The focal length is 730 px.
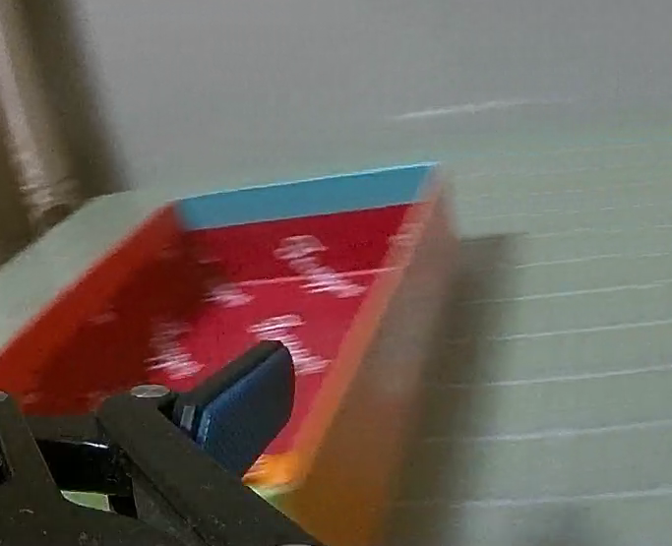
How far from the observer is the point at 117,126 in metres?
0.80

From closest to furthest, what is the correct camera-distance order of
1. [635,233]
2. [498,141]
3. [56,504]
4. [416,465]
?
[56,504], [416,465], [635,233], [498,141]

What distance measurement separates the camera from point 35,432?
97mm

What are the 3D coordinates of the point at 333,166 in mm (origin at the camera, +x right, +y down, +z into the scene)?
(-3, -95, 664)

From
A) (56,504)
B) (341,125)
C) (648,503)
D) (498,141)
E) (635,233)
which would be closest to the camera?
(56,504)

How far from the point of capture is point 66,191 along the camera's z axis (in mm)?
790

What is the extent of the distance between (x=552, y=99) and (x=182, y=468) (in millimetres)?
584

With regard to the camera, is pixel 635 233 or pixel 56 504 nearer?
pixel 56 504

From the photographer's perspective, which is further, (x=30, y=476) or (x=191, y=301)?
(x=191, y=301)

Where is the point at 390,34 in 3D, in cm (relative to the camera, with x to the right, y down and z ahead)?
(4.4, -21.1, 63.4)

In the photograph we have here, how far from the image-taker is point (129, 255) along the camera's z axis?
39.7 cm

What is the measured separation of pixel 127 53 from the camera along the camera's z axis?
0.75 m

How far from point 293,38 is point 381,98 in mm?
102

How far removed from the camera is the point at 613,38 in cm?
56.2

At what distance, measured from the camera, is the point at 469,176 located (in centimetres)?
52.6

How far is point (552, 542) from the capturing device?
21.2 cm

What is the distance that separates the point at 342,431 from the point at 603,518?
0.282ft

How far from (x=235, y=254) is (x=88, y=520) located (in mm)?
372

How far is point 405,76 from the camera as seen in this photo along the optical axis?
0.65 meters

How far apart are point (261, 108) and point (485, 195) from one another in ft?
1.02

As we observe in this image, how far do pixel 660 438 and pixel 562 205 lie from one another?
0.23 metres

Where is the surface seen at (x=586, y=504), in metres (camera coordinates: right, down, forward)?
(0.077, 0.077, 0.221)

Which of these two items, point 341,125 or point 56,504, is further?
point 341,125
